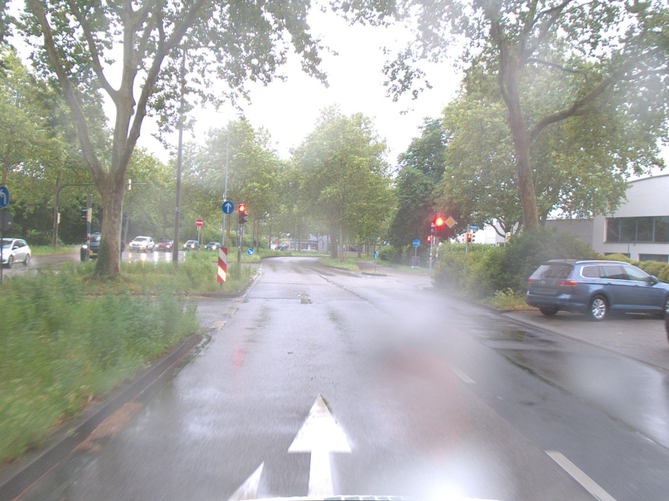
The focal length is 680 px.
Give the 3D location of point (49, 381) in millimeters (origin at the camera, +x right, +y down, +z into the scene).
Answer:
(-2458, 1084, 5869)

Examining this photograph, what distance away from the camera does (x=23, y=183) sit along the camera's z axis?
57874 millimetres

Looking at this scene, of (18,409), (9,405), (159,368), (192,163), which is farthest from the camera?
(192,163)

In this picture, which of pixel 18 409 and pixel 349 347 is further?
pixel 349 347

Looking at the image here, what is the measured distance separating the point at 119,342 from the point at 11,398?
1.28 meters

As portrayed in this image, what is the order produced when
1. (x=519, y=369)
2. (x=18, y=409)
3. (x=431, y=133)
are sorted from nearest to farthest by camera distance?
(x=18, y=409) → (x=519, y=369) → (x=431, y=133)

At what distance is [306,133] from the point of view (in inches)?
2496

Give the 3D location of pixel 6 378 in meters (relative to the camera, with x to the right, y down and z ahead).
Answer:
(-2.92, 1.08, 6.05)

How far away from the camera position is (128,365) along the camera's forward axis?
700 cm

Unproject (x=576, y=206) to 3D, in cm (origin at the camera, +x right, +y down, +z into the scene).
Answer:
(2131, -366, 5923)

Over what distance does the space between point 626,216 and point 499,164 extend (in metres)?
28.8

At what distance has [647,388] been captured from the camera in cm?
824

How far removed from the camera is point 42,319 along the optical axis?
27.4 ft

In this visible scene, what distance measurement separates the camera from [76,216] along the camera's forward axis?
73.1 metres

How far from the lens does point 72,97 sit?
2091cm

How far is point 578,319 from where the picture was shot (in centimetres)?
1670

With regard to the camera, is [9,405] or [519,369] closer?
[9,405]

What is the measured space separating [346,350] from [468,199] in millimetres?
50414

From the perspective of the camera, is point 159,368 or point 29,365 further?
point 159,368

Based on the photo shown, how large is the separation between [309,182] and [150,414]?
5639cm

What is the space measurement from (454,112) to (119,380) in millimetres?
56220

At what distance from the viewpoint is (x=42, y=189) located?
180ft

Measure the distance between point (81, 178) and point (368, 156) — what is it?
87.1 feet
